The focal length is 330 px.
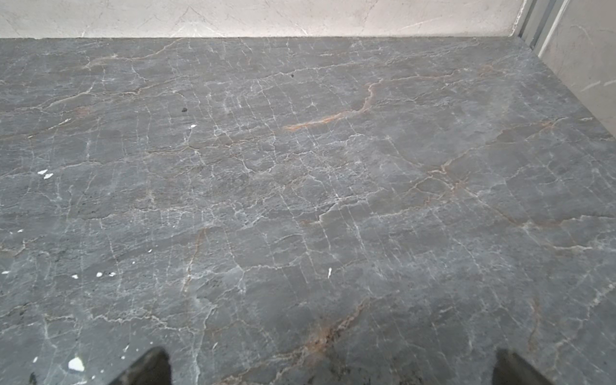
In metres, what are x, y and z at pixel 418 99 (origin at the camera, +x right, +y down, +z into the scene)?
(0.110, -0.085, 0.308)

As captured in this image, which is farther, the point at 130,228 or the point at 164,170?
the point at 164,170

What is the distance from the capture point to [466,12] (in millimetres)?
406

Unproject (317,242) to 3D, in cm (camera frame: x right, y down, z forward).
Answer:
(0.7, 3.0, 21.3)

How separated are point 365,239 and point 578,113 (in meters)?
0.255

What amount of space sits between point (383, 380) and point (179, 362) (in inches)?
4.03

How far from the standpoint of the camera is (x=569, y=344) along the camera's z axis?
16.7 cm

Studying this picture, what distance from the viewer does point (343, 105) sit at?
305mm

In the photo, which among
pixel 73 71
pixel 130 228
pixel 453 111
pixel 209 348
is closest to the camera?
pixel 209 348

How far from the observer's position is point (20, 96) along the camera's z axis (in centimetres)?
32.5

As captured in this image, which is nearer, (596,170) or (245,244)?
(245,244)

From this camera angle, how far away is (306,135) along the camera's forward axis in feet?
0.916

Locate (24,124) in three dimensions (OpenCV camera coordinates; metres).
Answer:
(-0.239, -0.055, 0.298)

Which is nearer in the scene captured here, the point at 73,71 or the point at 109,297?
the point at 109,297

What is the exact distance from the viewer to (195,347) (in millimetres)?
177

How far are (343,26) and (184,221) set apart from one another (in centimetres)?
32.1

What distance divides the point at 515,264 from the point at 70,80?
1.380 feet

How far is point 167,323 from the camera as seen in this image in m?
0.186

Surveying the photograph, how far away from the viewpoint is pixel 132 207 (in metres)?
0.237

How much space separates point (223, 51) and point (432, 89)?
23.5cm

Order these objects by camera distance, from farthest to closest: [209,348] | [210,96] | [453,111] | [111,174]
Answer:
[210,96] > [453,111] > [111,174] > [209,348]

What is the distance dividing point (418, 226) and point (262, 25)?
332 mm

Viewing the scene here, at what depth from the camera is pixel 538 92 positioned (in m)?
0.312
